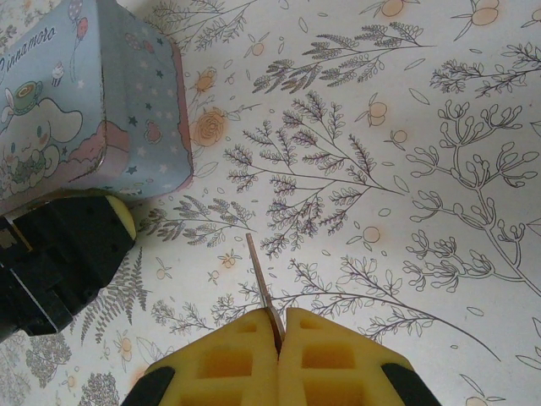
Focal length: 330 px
Judging by eye, pixel column 15, row 386 is 330 millimeters from the camera.
Judging by eye, pixel column 494, row 149 is 155 millimeters from the camera.
Judging by eye, pixel column 68, row 185 is 192 millimeters from the camera.
Judging by eye, pixel column 483, row 266 is 152 millimeters from the camera.
Judging by eye, pixel column 52, row 82 is 206 millimeters from the camera.
